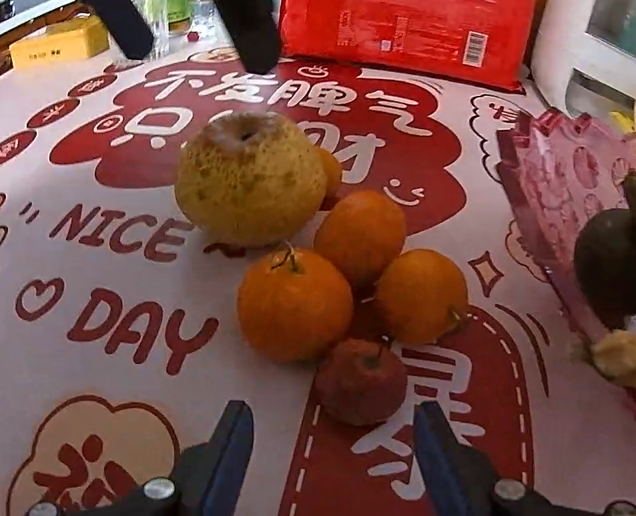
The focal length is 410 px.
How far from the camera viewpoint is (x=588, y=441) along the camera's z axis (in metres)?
0.14

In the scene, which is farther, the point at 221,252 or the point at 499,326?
the point at 221,252

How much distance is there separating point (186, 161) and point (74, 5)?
177.1cm

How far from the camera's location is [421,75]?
0.43m

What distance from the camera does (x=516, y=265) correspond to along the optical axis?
215 mm

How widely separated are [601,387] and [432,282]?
110 mm

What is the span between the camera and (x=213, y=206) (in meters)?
0.17

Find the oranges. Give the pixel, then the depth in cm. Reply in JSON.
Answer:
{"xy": [295, 306], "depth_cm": 14.3}

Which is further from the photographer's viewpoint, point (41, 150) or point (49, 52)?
point (49, 52)

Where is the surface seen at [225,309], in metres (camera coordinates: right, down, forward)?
(-0.042, 0.023, 0.180)

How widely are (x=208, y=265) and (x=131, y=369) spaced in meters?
0.07

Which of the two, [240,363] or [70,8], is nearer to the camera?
[240,363]

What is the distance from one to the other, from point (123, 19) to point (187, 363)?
0.17 m

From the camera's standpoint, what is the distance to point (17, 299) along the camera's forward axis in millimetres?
174

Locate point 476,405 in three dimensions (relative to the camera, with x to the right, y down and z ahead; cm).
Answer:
(6.6, 6.0, 15.3)

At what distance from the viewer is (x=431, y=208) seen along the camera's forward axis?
0.801ft

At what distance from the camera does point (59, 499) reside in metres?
0.11

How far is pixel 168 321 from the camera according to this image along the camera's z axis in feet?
0.57
